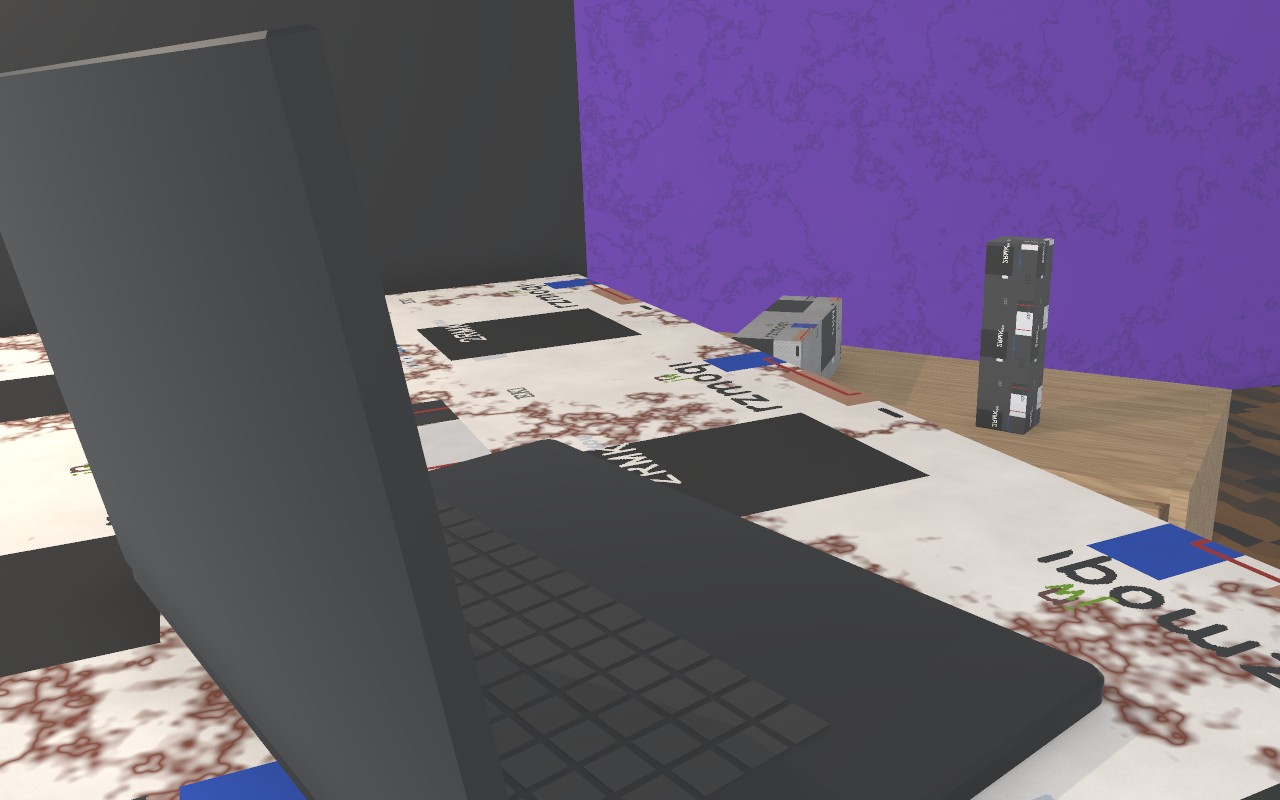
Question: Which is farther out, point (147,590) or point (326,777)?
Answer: point (147,590)

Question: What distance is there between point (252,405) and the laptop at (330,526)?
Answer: around 3.4 cm

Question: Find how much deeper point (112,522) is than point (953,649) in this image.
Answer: around 9.4 cm

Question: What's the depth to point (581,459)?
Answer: around 58.7 cm

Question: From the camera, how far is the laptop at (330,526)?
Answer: around 20.4 cm

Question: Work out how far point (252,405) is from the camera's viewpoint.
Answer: around 21.7 cm

